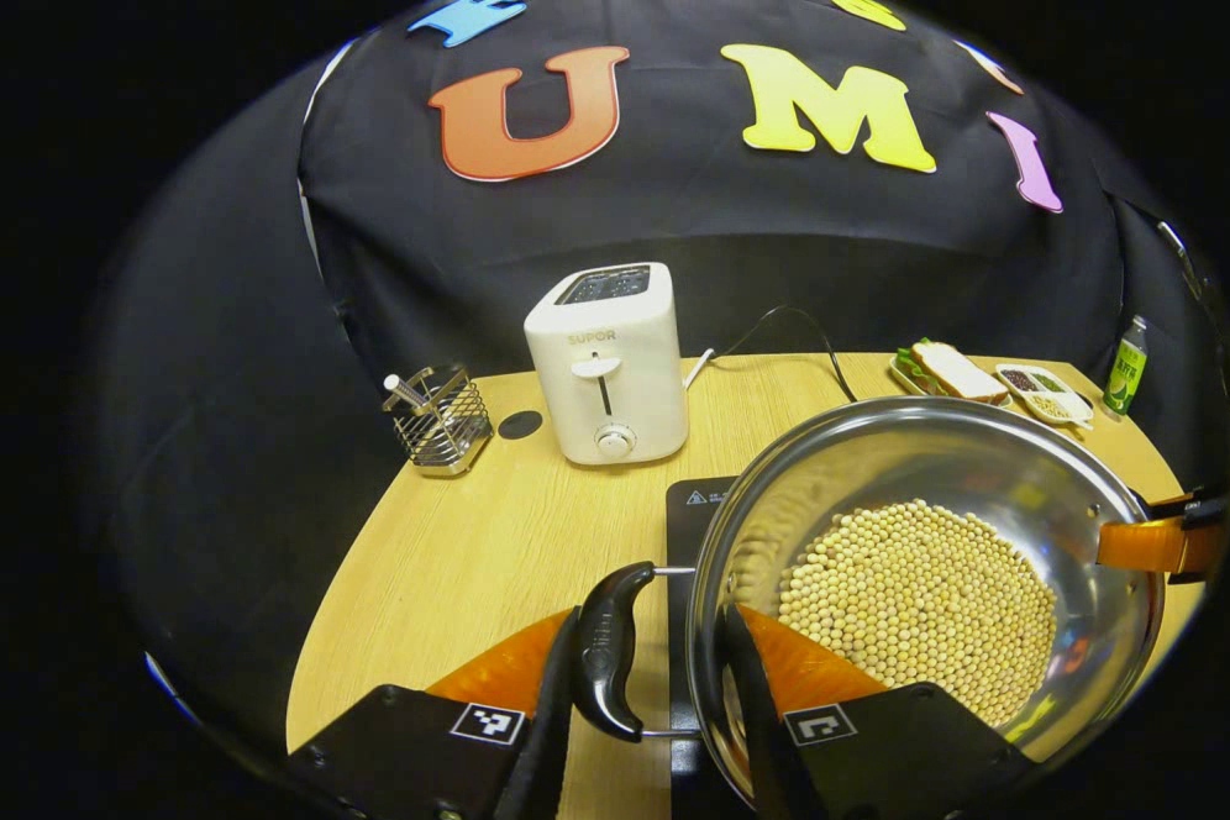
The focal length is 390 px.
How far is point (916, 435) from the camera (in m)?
0.189
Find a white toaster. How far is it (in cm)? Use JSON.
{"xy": [602, 322], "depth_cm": 26.5}
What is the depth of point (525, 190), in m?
0.410
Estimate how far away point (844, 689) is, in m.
0.078
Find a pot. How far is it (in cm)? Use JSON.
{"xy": [882, 452], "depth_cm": 19.4}
